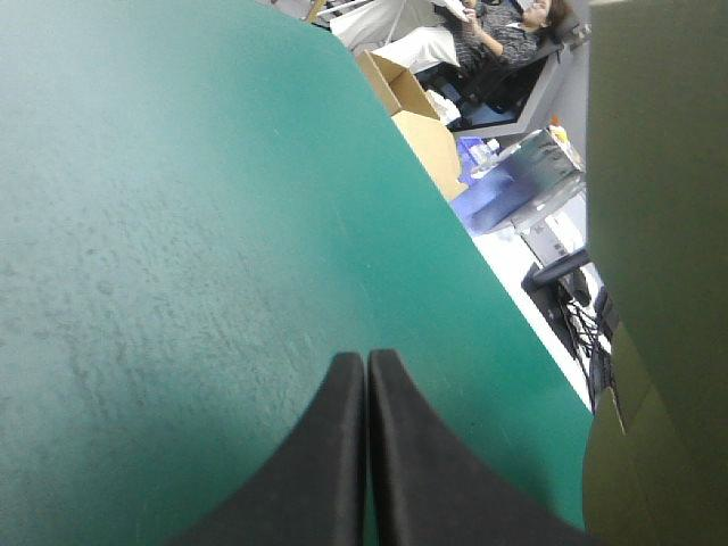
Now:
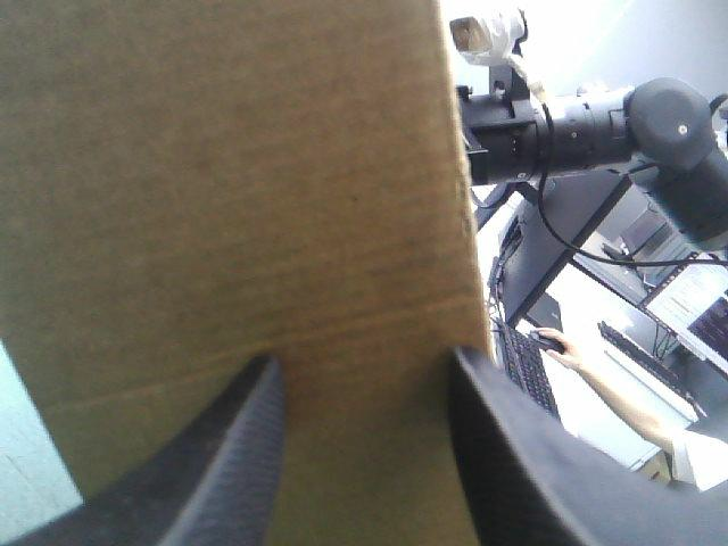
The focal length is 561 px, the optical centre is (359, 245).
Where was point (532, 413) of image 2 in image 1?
on the gripper
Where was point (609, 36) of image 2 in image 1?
out of view
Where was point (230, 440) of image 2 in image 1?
on the gripper
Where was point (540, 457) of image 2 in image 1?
on the gripper
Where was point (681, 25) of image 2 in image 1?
out of view
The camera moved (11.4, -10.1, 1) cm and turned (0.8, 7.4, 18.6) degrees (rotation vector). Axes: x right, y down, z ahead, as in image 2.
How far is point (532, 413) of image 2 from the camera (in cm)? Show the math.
In image 1: it moves with the camera, so can't triangulate
Depth ≈ 8.8 cm
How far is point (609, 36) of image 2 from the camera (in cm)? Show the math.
In image 1: out of view, so can't triangulate
Depth ≈ 211.2 cm
